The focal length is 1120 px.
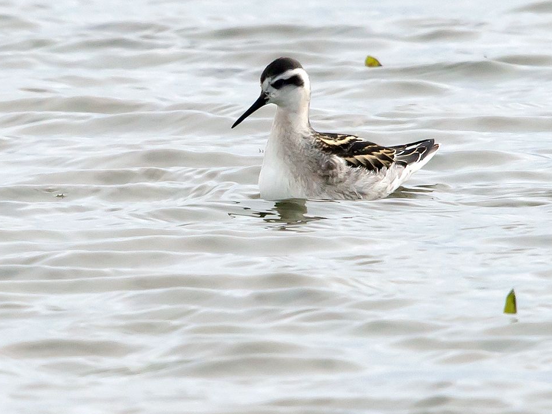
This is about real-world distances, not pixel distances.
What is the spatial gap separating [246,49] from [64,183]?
628 centimetres

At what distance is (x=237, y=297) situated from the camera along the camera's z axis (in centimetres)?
856

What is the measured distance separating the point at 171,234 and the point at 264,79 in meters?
2.12

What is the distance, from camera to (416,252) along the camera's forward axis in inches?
371

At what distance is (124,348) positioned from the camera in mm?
7632

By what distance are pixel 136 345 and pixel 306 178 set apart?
12.8 ft

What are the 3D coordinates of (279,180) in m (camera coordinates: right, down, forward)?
(0.04, -0.26, 11.03)

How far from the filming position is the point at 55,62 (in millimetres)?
16833

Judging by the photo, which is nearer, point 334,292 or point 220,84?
point 334,292

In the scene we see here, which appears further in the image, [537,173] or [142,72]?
[142,72]

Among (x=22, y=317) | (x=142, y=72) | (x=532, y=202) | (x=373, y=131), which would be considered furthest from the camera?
(x=142, y=72)

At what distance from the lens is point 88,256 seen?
31.0 ft

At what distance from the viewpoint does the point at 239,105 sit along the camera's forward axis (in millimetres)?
14589

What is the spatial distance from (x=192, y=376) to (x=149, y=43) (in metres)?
11.1

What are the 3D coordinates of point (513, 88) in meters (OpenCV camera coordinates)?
(3.24, -1.62, 15.27)

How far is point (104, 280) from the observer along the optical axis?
8930 mm

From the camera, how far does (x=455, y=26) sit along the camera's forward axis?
1829cm

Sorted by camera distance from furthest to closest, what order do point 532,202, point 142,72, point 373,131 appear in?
point 142,72 → point 373,131 → point 532,202

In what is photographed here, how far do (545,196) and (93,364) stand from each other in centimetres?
535

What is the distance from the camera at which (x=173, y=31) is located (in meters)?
18.2

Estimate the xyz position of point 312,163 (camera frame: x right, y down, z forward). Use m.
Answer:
(0.37, -0.43, 11.22)

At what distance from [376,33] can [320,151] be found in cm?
725

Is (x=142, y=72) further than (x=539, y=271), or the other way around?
(x=142, y=72)
